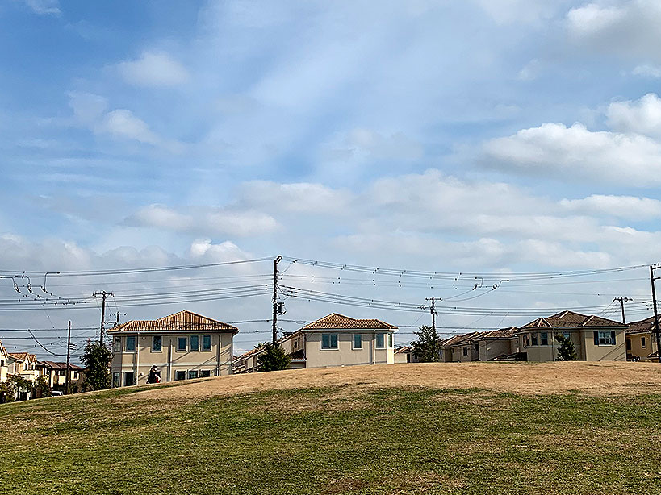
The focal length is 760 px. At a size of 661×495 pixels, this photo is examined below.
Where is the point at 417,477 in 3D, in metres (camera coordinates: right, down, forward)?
(2.01, 5.29, 17.41)

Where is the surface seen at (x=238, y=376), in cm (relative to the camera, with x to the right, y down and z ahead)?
(-510, 734, 4397)

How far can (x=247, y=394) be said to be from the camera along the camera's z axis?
33.2 meters

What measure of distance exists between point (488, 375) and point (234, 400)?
13.2 meters

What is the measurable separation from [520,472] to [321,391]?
15900 mm

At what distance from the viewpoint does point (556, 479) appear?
16.5m

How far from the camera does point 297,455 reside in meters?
20.4

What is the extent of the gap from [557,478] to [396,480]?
3603 mm

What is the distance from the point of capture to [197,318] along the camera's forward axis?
81657mm

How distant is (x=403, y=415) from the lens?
25559mm

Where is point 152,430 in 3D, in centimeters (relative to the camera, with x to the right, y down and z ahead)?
(-571, 597, 2560)

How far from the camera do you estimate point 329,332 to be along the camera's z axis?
8057 cm

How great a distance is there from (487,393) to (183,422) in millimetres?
11662

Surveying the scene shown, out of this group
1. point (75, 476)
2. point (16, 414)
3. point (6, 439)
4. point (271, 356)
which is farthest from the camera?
point (271, 356)

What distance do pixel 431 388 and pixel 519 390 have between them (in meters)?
3.66

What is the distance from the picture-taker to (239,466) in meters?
19.6

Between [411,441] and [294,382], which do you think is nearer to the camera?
[411,441]

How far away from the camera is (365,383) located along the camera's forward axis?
34.4 meters

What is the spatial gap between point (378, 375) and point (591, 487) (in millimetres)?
22876

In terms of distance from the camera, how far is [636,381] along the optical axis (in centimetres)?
3373

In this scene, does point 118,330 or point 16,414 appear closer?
point 16,414

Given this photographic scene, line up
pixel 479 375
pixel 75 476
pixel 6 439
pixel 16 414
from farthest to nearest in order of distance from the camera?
pixel 479 375, pixel 16 414, pixel 6 439, pixel 75 476

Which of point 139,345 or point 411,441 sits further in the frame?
point 139,345
